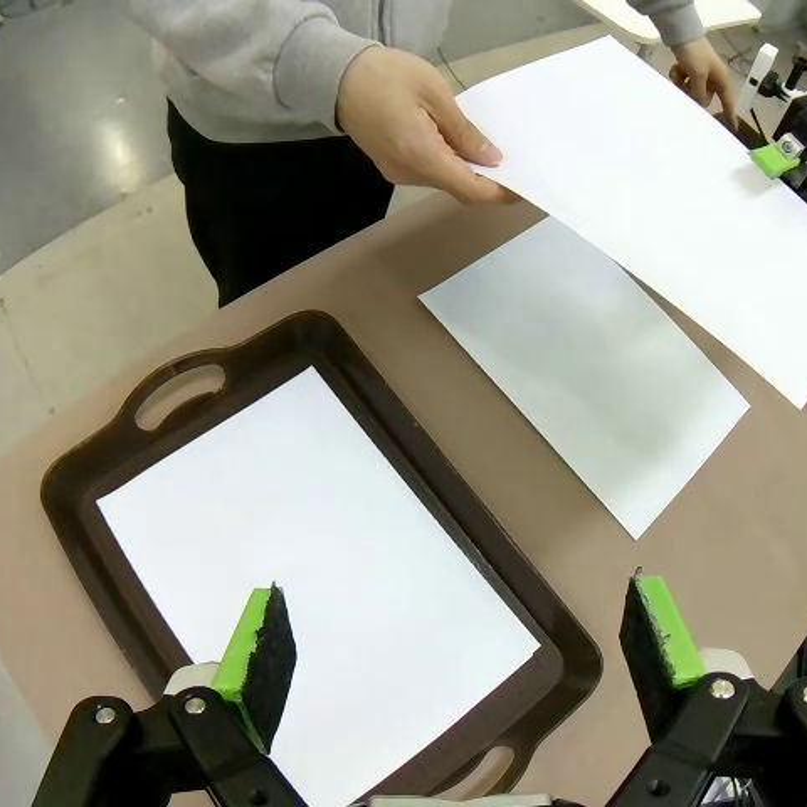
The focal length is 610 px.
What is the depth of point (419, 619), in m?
0.442
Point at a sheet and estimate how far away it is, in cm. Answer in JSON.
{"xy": [594, 362], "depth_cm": 56.9}
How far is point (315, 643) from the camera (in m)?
0.419
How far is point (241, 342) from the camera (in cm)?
48.1
